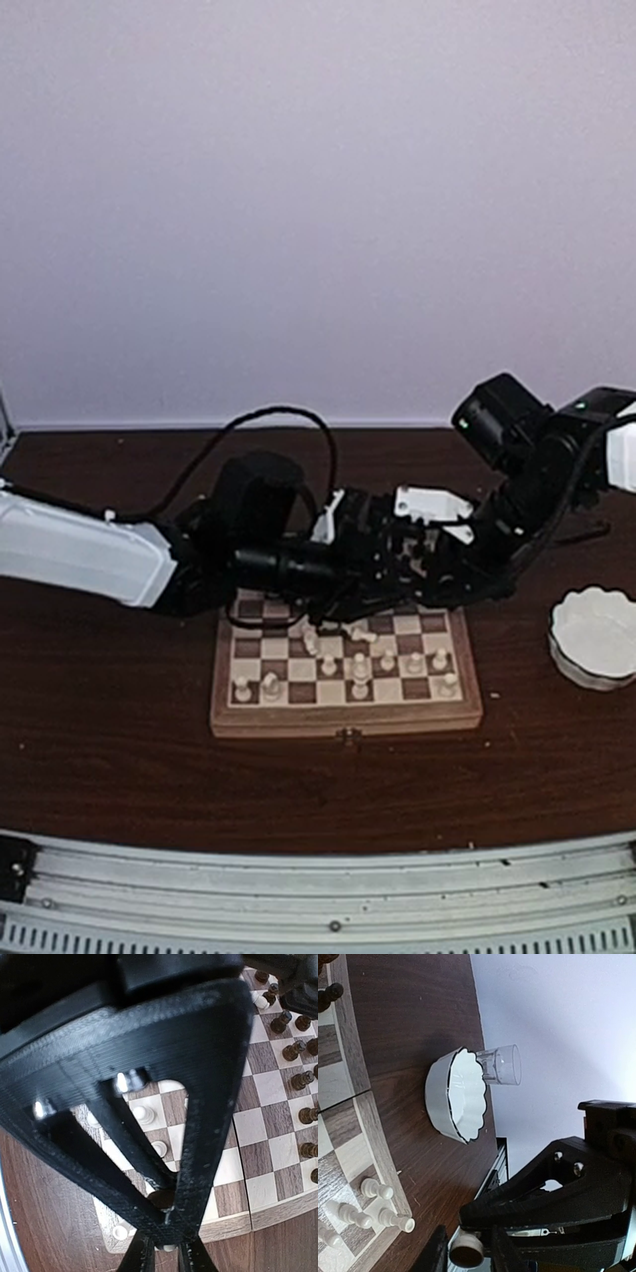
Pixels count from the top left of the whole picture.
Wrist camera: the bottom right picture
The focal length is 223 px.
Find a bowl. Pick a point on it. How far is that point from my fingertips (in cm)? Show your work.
Where the fingertips would meet: pixel (470, 1234), depth ≈ 9.3 cm
Bowl: pixel (439, 1086), depth ≈ 27.1 cm
Ahead = object depth - fingertip depth = 27.1 - 9.3 = 17.8 cm
Right of the fingertips ≈ -3.7 cm
Down from the fingertips ≈ -9.3 cm
Straight-line distance = √(ahead² + right² + down²) = √(17.8² + (-3.7)² + (-9.3)²) = 20.4 cm
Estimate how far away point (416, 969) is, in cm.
26.2
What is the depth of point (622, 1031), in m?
0.431
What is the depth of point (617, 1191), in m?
0.076
